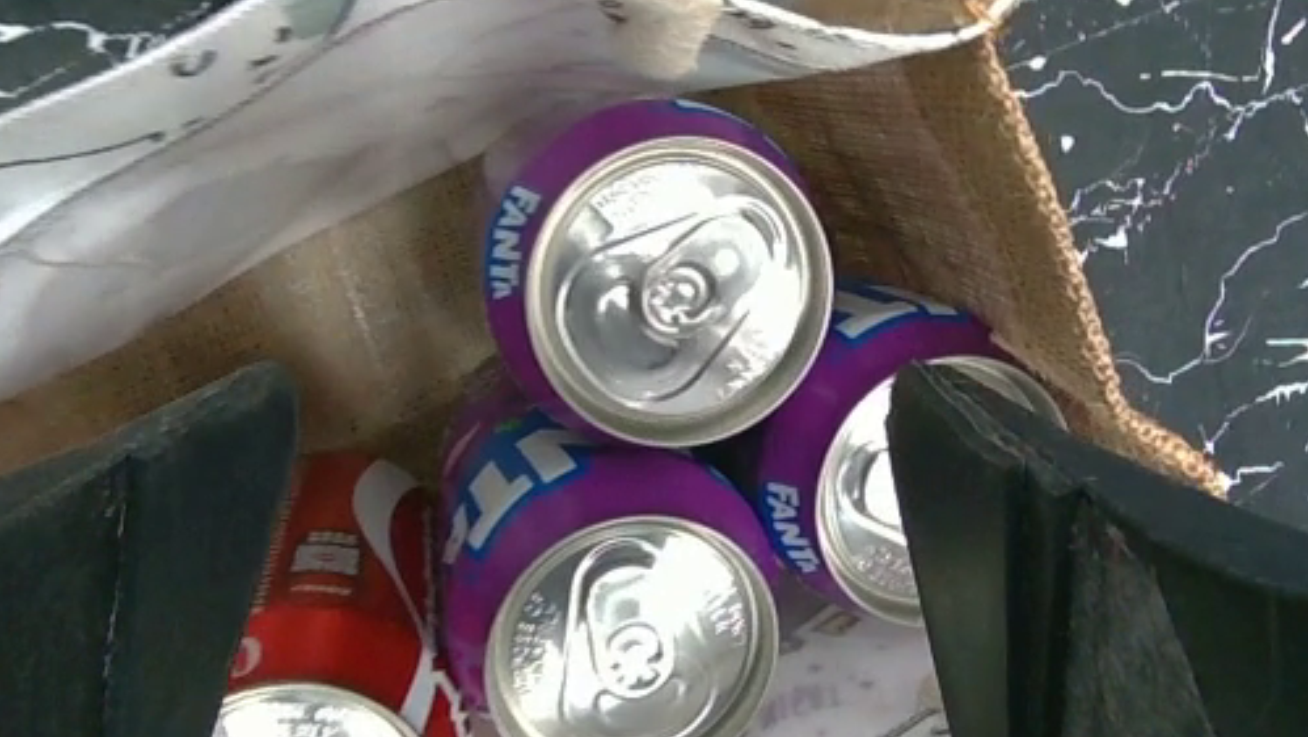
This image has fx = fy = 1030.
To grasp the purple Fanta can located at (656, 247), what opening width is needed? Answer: 2.4 in
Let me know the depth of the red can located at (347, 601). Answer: 7.6 in
